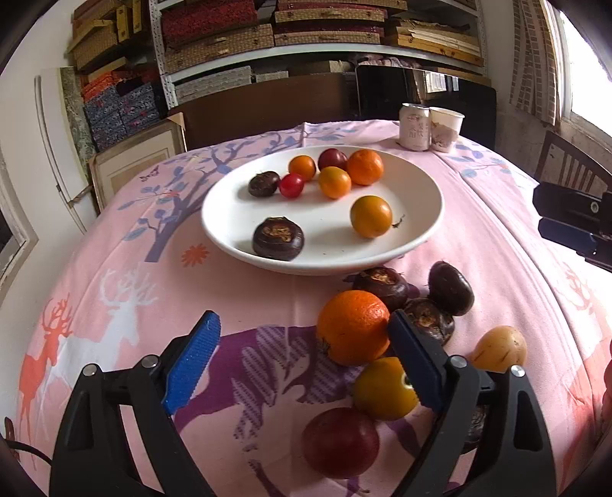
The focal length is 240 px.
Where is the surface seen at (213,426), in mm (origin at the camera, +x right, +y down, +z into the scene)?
(-55, 107, 107)

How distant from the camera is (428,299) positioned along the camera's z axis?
0.456ft

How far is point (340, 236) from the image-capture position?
21.1 cm

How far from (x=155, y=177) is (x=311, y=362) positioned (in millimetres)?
509

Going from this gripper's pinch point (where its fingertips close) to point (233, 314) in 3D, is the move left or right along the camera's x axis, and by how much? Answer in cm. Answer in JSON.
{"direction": "left", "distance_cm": 5.3}

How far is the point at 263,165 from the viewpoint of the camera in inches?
12.26

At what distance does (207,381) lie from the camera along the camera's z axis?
130 millimetres

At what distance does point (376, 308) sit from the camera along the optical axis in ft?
0.38

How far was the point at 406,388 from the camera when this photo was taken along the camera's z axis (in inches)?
3.55

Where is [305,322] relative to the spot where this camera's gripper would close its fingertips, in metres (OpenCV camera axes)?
(0.002, 0.015, 0.029)

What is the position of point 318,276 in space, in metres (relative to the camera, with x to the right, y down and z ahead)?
(0.012, 0.020, 0.188)

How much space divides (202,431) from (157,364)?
0.08m

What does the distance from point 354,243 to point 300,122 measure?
1017 mm

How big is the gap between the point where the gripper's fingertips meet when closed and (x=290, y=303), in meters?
0.04

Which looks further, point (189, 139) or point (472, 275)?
point (189, 139)

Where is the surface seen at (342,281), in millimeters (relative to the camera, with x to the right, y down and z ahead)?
(31, 24, 183)

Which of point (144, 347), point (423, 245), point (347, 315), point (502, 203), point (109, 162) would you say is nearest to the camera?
point (347, 315)

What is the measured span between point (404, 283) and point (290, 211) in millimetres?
149

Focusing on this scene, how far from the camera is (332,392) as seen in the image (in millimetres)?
121

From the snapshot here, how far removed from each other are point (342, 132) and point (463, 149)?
0.27 meters

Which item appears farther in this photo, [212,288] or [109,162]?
[109,162]

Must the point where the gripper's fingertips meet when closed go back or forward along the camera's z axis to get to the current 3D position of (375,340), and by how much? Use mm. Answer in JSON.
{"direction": "back", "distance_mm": 20}

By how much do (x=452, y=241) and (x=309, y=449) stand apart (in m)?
0.21

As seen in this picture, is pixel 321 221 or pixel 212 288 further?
pixel 321 221

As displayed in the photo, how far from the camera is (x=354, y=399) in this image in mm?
105

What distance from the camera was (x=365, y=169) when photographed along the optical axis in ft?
0.84

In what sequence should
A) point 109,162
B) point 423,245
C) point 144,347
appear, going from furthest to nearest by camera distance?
point 109,162 → point 423,245 → point 144,347
